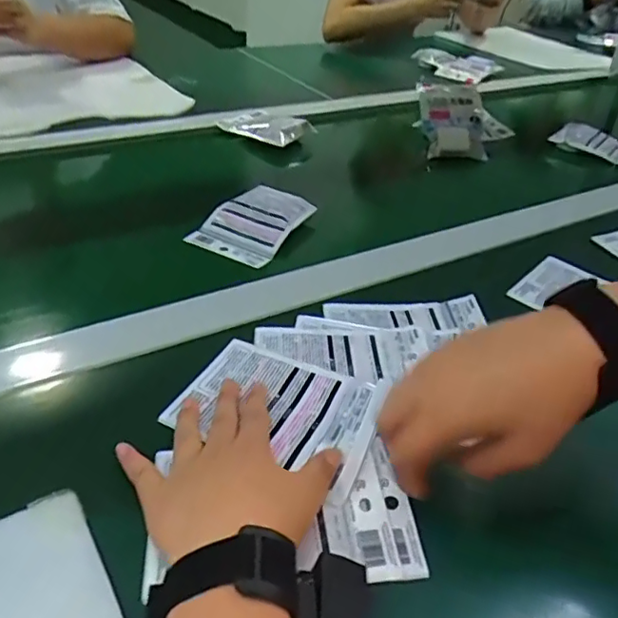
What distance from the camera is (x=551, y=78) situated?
1.326 metres

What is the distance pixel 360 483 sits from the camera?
36.9cm

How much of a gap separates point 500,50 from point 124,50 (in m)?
0.999

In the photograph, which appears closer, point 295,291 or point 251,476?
point 251,476

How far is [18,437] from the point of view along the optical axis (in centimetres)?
40.2

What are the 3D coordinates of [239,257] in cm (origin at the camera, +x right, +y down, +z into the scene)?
(-7.3, -5.4, 59.4)

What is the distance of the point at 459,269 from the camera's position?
58.2 centimetres

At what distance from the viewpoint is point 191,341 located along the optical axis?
466 mm

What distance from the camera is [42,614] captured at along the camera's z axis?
0.285 m

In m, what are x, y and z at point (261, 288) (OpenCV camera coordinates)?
(-0.044, -0.019, 0.529)

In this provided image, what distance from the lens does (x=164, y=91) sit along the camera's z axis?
0.972m

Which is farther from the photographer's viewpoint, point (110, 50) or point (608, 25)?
point (608, 25)

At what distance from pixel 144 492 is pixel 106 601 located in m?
0.063

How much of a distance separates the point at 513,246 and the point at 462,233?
0.194 ft

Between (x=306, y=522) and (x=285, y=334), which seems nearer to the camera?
(x=306, y=522)

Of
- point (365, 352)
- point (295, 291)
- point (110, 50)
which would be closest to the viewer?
point (365, 352)

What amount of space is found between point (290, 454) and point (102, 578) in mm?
132

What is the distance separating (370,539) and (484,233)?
0.428m

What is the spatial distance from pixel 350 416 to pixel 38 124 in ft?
2.291

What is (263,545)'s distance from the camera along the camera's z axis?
257 millimetres

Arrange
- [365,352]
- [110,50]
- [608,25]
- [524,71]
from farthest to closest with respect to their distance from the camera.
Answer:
1. [608,25]
2. [524,71]
3. [110,50]
4. [365,352]

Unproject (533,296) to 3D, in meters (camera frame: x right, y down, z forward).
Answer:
(0.218, -0.012, 0.554)

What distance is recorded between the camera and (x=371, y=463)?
377 mm
